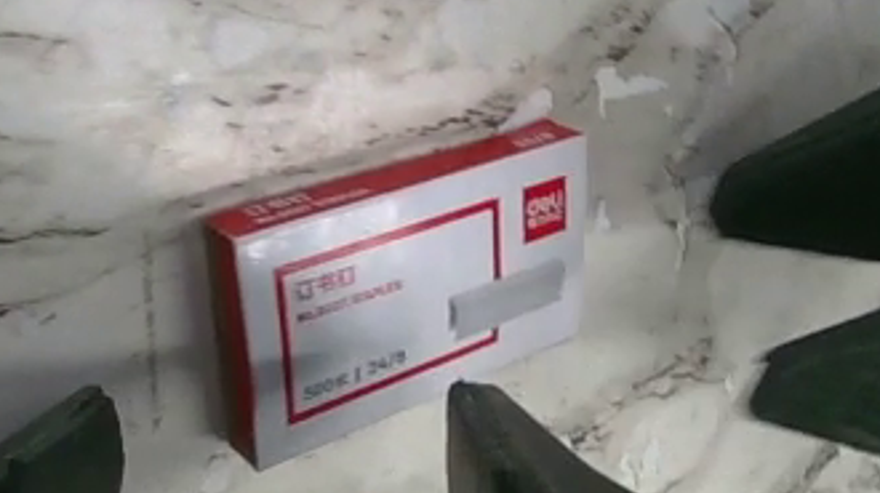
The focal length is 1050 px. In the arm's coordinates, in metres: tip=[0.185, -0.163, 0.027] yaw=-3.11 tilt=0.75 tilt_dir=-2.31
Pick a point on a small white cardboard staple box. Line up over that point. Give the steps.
Small white cardboard staple box: pixel (380, 286)
Where the gripper would land: (255, 384)
Error right in the image ≈ 0.022 m
Error up in the image ≈ 0.011 m
Image right, in the arm's axes = (cos(yaw), sin(yaw)) = (cos(-3.11), sin(-3.11)) = (-1.000, -0.032)
Image up, in the arm's axes = (-sin(yaw), cos(yaw)) = (0.032, -1.000)
Move = error right × image right + error up × image up = 0.022 × (-1.000, -0.032) + 0.011 × (0.032, -1.000) = (-0.022, -0.012) m
Goal = tip + move = (0.185, -0.163) + (-0.022, -0.012) = (0.163, -0.175) m
Distance to move = √((-0.022)² + (-0.012)²) = 0.025 m
Lined up to begin with (within 0.02 m)? 0.025 ≥ 0.02, so no
